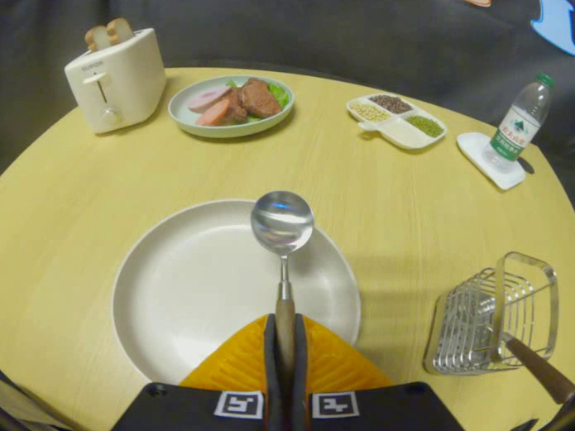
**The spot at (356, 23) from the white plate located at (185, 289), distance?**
66.6 cm

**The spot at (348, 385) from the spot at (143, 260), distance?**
23.0 cm

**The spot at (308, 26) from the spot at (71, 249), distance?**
68.3 cm

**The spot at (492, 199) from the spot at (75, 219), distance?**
61.7 cm

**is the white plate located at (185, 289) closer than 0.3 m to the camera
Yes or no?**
Yes

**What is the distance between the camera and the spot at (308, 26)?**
48.7 cm

